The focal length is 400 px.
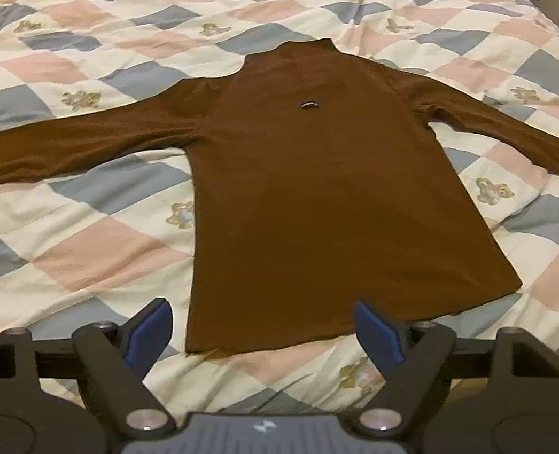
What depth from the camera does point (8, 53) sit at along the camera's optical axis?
65.0cm

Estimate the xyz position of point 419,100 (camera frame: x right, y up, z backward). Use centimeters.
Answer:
(25.9, 23.0, -68.5)

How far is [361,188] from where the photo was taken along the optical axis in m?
0.563

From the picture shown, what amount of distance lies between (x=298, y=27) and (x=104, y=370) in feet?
2.826

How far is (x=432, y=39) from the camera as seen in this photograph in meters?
0.832

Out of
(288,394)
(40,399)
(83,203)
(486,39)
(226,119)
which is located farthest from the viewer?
(486,39)

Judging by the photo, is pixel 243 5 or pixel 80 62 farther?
pixel 243 5

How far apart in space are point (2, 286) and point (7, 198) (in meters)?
0.133

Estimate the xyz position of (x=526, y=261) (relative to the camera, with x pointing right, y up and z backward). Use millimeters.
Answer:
(365, -53, -515)

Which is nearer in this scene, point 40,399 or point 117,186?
point 40,399

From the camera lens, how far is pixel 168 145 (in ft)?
1.982

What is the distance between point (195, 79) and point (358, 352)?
542 millimetres

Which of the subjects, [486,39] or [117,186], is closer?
[117,186]

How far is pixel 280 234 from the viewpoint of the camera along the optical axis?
1.705ft

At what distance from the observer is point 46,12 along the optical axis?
29.34 inches

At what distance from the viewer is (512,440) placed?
0.052m

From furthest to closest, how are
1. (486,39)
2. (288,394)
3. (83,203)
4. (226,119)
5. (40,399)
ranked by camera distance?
(486,39)
(226,119)
(83,203)
(288,394)
(40,399)

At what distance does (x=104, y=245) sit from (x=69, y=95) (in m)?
0.326

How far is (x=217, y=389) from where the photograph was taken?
0.416 m

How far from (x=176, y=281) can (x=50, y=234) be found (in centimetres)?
19.1

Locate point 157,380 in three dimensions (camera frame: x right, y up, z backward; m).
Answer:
(-0.132, -0.168, -0.404)

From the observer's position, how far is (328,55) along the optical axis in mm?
735

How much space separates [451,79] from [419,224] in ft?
1.333
